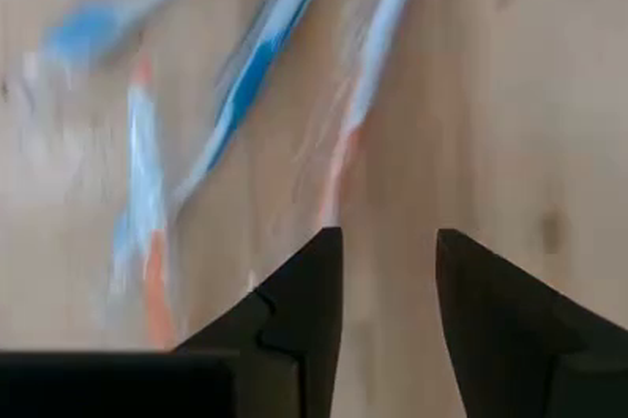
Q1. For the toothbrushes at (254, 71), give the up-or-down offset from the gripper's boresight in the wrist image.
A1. 0.021 metres up

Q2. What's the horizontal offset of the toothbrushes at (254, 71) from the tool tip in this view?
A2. 0.042 metres left

